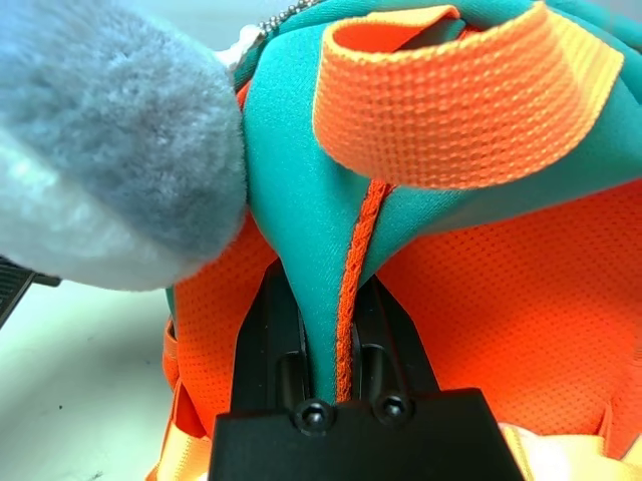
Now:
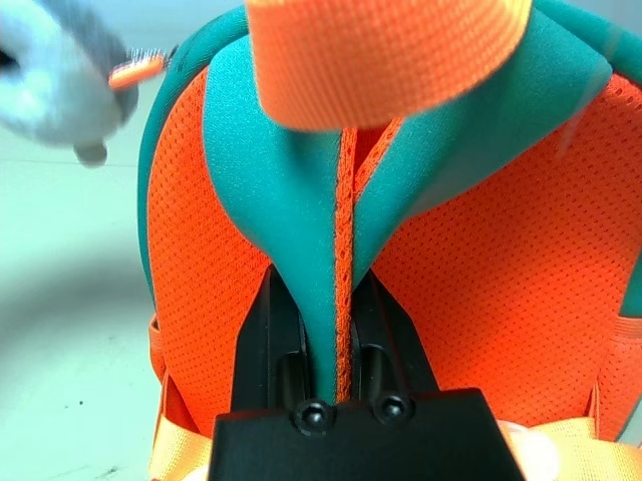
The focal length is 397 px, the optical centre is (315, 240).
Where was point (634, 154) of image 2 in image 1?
out of view
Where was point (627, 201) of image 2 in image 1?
out of view
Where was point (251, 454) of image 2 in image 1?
on the gripper
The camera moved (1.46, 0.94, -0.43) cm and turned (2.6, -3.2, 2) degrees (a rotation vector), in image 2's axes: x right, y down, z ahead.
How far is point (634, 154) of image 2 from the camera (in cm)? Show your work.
In image 1: out of view, so can't triangulate
Depth by eye ≈ 10.3 cm
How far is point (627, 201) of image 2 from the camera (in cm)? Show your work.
In image 1: out of view, so can't triangulate
Depth by eye ≈ 10.8 cm
